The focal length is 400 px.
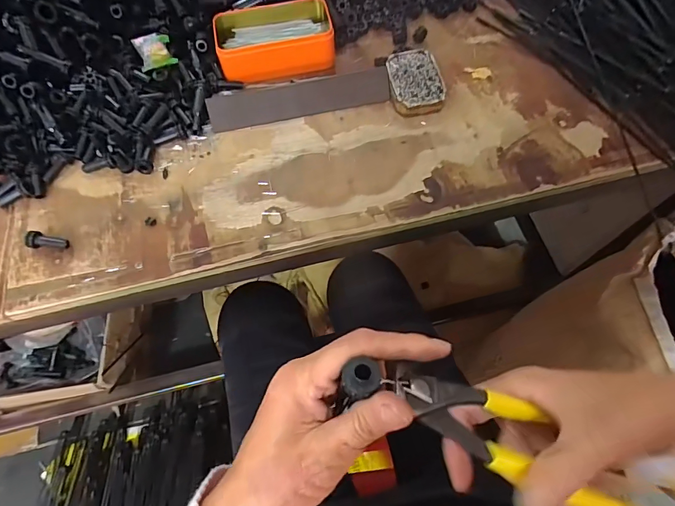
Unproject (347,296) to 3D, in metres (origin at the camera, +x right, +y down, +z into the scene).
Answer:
(0.013, 0.056, 0.514)

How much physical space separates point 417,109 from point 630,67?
26.3cm

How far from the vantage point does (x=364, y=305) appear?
0.508 meters

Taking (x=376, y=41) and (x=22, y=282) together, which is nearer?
(x=22, y=282)

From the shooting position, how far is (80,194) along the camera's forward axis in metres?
0.441

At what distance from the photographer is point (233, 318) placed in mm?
456

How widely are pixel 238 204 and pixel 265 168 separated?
54 millimetres

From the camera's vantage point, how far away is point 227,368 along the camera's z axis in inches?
17.97

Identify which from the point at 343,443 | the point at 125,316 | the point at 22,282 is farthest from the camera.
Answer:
the point at 125,316

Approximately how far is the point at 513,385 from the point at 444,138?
1.012 ft

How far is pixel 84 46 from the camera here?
48.9 centimetres

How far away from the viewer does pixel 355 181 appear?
1.452 ft

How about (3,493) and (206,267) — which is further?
(3,493)

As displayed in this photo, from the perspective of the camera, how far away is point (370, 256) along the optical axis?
1.715 feet

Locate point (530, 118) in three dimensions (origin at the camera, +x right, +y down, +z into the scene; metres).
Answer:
(0.227, -0.158, 0.466)

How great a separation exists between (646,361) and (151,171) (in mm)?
631

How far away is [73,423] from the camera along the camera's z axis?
0.993 metres

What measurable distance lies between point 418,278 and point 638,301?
22.86 inches

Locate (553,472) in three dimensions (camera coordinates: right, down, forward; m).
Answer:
(0.105, 0.107, 0.192)

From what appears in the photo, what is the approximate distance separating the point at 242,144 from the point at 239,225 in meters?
0.108

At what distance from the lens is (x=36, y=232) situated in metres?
0.407

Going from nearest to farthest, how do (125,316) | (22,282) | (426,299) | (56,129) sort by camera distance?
(22,282) < (56,129) < (125,316) < (426,299)

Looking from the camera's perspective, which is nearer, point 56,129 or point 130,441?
point 56,129
